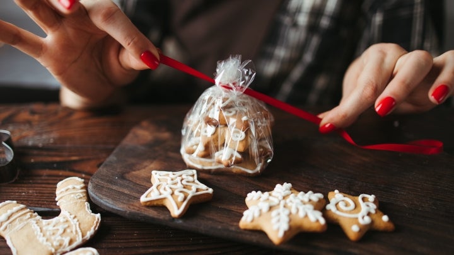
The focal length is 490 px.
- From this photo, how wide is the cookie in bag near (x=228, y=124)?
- 0.08 m
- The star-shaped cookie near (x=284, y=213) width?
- 0.06 m
